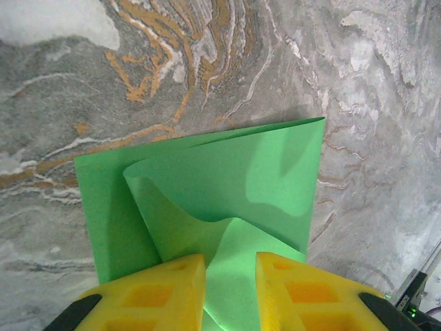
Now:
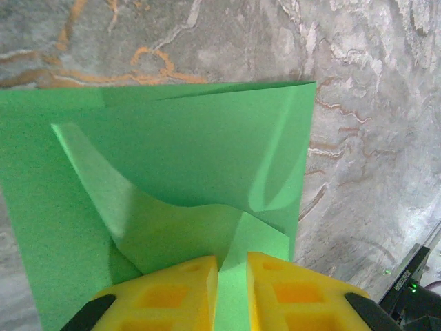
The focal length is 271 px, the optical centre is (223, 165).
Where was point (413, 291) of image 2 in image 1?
[413, 315]
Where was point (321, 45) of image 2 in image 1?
[332, 103]
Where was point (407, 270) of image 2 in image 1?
[406, 295]
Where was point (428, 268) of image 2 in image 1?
[426, 294]
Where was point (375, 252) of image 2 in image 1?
[375, 275]
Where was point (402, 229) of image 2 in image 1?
[400, 254]
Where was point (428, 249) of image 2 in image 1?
[425, 275]
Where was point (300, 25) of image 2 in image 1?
[318, 91]
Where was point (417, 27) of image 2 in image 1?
[405, 81]
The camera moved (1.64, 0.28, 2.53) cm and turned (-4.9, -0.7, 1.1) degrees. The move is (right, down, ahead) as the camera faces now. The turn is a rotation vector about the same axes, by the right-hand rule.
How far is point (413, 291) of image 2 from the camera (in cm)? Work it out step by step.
Match in image 1: (413, 315)
Lens distortion: small
Without the rotation = (413, 315) rotated by (4.9, 0.7, -1.1) degrees = (412, 284)
Shift in y = 284 - 291 = -7 px, too small to triangulate
Estimated depth ≈ 33.2 cm
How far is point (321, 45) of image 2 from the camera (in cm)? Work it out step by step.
Match in image 1: (332, 103)
Lens distortion: small
Without the rotation = (332, 103) rotated by (4.9, 0.7, -1.1) degrees = (337, 75)
Shift in y = 75 - 45 = 30 px
Pixels from centre = 75 - 165 = -90 px
Depth = (focal length · move down - pixels from centre · move ahead) / shift = (271 · 0.28 - (-90) · 2.53) / 30 = (75.88 - (-227.7)) / 30 = 303.58 / 30 = 10.1 cm
